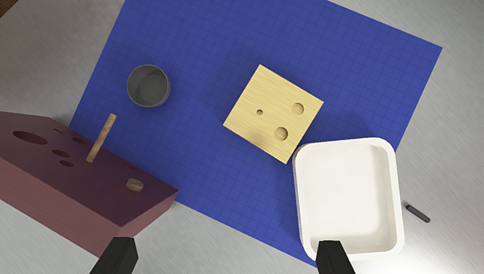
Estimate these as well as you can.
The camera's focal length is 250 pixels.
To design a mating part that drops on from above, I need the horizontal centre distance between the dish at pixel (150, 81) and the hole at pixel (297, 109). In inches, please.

7.6 inches

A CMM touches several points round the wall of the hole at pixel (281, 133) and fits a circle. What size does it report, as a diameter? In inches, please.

0.7 inches

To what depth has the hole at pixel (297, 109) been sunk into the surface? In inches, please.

0.3 inches

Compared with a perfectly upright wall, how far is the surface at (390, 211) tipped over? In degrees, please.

0°

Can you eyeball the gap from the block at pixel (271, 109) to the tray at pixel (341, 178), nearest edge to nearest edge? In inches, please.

0.2 inches

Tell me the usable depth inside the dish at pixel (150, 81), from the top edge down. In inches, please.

0.8 inches

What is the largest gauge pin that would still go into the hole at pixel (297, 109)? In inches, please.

0.6 inches

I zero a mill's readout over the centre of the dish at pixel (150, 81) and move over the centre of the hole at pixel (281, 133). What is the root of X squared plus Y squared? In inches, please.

7.1 inches

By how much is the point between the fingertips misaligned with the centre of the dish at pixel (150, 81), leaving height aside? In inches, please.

7.1 inches

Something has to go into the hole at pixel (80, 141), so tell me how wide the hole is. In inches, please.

0.8 inches

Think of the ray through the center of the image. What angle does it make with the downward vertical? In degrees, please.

3°

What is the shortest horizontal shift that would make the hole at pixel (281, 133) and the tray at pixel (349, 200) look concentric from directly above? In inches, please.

4.5 inches

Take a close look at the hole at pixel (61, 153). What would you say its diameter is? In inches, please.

0.7 inches

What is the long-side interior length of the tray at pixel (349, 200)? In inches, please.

5.1 inches

